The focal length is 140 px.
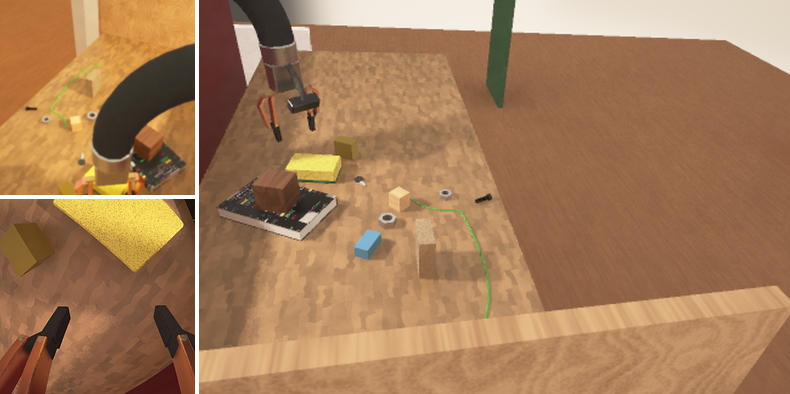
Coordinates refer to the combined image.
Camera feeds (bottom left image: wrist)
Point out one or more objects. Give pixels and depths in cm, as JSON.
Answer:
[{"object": "block", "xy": [25, 246], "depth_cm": 11.8}, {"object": "sponge", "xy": [121, 218], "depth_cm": 10.7}]

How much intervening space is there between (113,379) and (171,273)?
0.26m

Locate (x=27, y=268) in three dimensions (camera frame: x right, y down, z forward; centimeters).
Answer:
(-7.1, -2.7, 12.8)

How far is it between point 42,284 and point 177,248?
0.18 metres

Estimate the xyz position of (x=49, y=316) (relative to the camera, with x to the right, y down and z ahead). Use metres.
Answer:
(-0.076, 0.032, 0.211)

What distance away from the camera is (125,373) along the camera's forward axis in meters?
0.26

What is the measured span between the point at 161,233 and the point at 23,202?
16.8 cm

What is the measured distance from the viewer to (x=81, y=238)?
0.500 ft

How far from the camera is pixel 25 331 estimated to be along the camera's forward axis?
0.24 meters

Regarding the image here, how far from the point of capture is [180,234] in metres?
0.13

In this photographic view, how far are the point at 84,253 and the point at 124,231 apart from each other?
6.2 centimetres

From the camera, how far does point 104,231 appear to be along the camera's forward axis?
0.373 ft

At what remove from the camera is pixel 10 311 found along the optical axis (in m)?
0.22

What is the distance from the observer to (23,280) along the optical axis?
18.7cm

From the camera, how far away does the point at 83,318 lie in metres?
0.20
